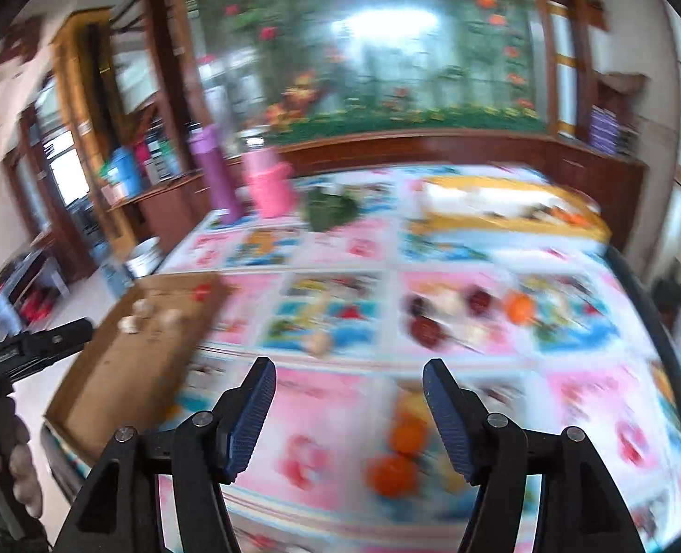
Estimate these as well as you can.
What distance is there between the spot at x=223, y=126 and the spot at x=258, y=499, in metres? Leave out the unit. 1.696
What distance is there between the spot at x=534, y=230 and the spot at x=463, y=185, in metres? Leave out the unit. 0.200
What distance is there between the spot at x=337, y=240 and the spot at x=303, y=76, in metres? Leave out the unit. 1.172
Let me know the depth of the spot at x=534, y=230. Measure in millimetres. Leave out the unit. 324
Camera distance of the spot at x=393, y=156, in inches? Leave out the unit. 49.7
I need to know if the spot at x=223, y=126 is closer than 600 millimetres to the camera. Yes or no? No.
